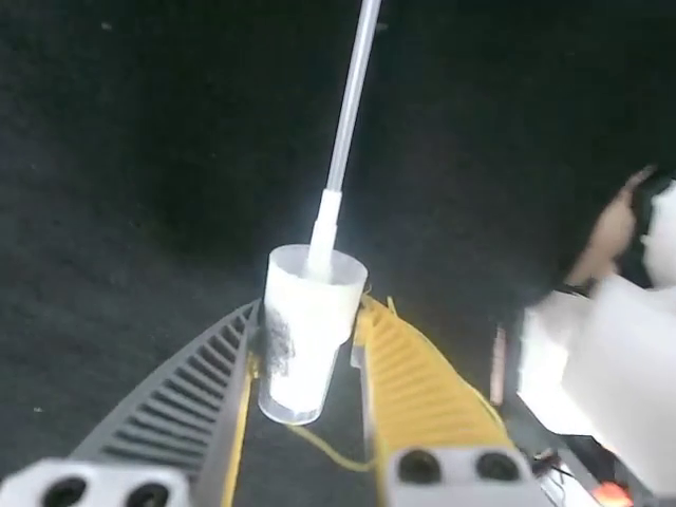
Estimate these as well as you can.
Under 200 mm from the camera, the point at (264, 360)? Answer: yep
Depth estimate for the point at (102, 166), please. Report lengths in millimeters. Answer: 116 mm
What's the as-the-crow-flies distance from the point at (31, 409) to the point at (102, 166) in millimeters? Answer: 79 mm
